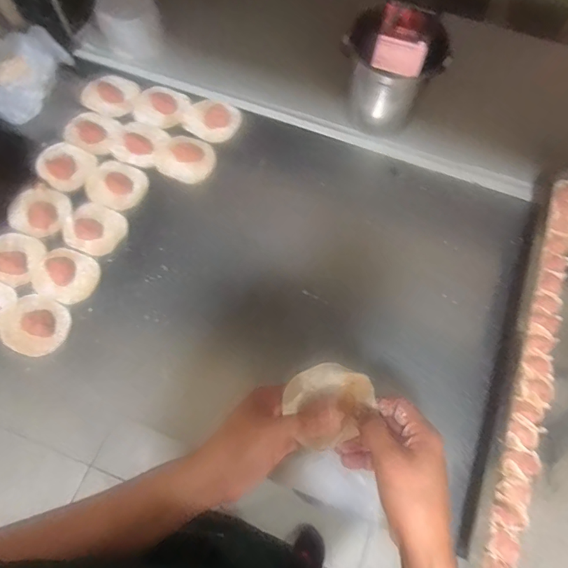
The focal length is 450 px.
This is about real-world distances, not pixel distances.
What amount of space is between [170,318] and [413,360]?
1.043 ft

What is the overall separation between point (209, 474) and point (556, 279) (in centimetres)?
48.5

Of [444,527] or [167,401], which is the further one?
[167,401]

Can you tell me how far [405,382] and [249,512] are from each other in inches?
32.50

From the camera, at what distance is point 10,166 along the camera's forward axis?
753 mm

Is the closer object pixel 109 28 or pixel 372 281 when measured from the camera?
pixel 372 281

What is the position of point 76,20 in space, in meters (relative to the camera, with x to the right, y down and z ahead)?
(-0.337, -0.429, 0.730)

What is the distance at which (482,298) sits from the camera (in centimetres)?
59.9

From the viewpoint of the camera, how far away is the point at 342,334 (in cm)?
58.8

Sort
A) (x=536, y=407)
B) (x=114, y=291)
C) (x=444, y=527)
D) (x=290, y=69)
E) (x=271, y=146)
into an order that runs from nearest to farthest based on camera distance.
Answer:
(x=444, y=527), (x=536, y=407), (x=114, y=291), (x=271, y=146), (x=290, y=69)

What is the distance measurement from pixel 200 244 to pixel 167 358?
0.528 ft

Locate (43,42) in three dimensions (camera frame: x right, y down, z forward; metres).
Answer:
(-0.361, -0.363, 0.674)

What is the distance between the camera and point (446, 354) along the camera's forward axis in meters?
0.575

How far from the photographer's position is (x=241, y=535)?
20.60 inches

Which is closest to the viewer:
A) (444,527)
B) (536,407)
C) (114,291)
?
(444,527)

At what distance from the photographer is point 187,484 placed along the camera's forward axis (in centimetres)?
36.2

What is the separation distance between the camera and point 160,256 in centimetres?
61.2

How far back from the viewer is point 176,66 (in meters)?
0.800

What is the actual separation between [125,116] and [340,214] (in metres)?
0.363

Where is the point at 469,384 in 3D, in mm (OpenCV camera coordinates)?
(231, 125, 558)

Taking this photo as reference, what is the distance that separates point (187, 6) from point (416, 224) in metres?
0.542

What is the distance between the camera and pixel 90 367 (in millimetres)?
564
